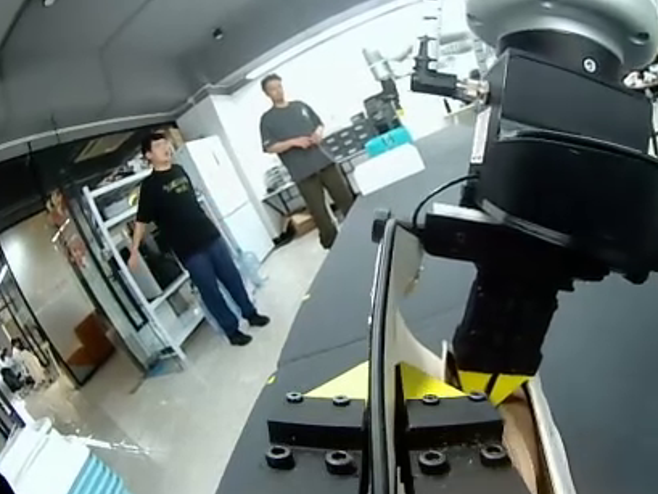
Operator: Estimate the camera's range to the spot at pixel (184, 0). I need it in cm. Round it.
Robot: It's about 324 centimeters away.
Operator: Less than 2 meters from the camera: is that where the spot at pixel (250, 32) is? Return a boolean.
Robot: False
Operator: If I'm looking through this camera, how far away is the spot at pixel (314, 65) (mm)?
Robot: It's roughly 5124 millimeters from the lens.
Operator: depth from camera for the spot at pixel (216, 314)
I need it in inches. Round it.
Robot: 111 inches or so.
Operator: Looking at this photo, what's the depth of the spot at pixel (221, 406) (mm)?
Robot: 2144 millimeters from the camera.
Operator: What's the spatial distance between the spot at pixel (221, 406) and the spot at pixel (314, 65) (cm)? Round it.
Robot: ~511 centimeters
